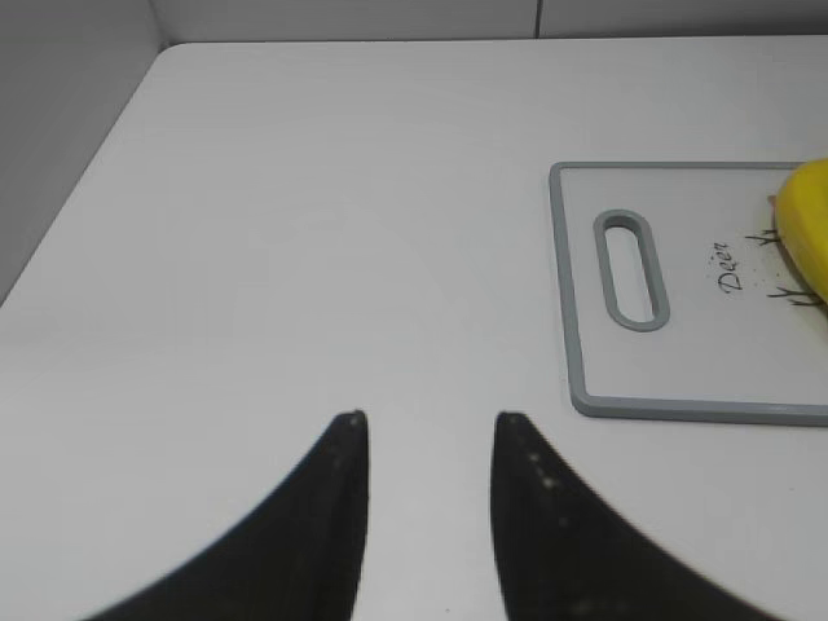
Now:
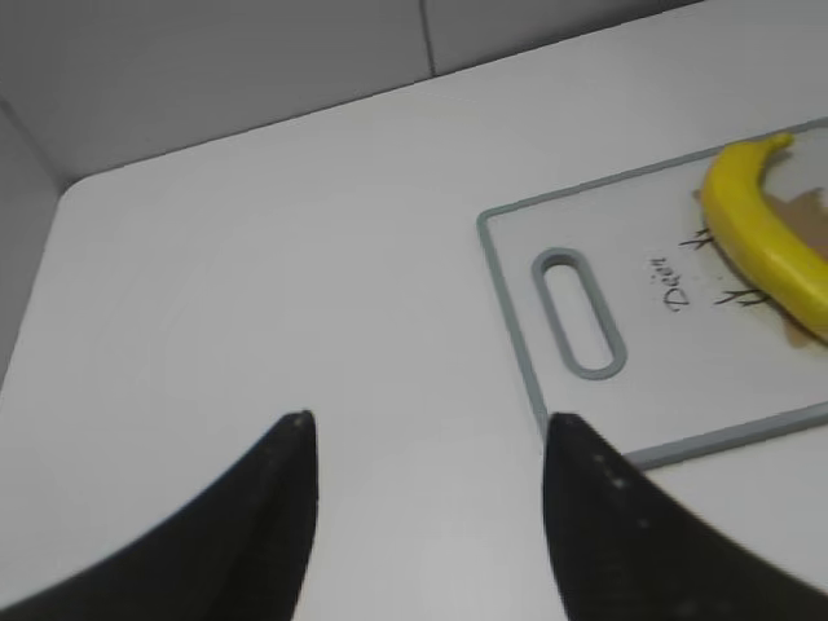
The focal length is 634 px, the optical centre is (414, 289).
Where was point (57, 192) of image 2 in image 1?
[155, 50]
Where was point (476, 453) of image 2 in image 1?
[501, 366]
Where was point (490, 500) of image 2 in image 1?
[504, 408]
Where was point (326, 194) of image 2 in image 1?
[410, 113]
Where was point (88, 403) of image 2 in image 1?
[141, 233]
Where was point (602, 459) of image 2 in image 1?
on the gripper
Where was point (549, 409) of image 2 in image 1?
[581, 345]
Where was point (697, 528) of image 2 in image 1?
on the gripper
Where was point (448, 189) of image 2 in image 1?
[529, 137]
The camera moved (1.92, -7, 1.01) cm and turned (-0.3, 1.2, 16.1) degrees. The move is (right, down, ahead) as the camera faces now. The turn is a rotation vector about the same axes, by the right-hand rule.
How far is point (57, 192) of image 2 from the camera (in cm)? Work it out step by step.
Same point in image 1: (155, 50)
Lens distortion: small
With the camera's turn undone = (155, 50) rotated by (0.3, -1.2, -16.1) degrees = (82, 128)
Parallax in y = 128 - 192 = -64 px
Pixels from centre = 128 - 289 = -161 px
Depth = (focal length * move down - pixels from centre * move ahead) / parallax = (634 * (-7) - (-161) * 1.01) / (-64) = (-4438 - (-162.61)) / (-64) = -4275.39 / (-64) = 66.8 cm
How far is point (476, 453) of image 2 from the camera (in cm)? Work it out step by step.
Same point in image 1: (501, 366)
Lens distortion: small
With the camera's turn undone = (501, 366) rotated by (0.3, -1.2, -16.1) degrees = (505, 337)
Parallax in y = 337 - 453 = -116 px
Pixels from centre = 337 - 289 = 48 px
Depth = (focal length * move down - pixels from centre * move ahead) / parallax = (634 * (-7) - 48 * 1.01) / (-116) = (-4438 - 48.48) / (-116) = -4486.48 / (-116) = 38.7 cm
